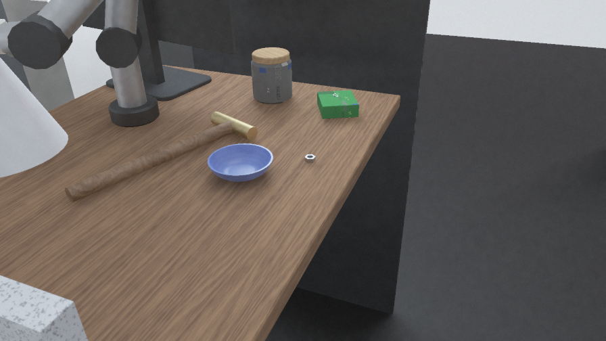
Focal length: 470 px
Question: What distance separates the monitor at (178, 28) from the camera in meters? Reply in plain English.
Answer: I'd estimate 1.044 m.

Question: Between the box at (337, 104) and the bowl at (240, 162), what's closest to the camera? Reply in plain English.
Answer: The bowl is in front.

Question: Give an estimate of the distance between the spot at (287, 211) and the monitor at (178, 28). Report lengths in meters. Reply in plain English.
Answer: It's about 0.575 m.

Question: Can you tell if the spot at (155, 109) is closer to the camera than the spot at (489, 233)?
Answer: yes

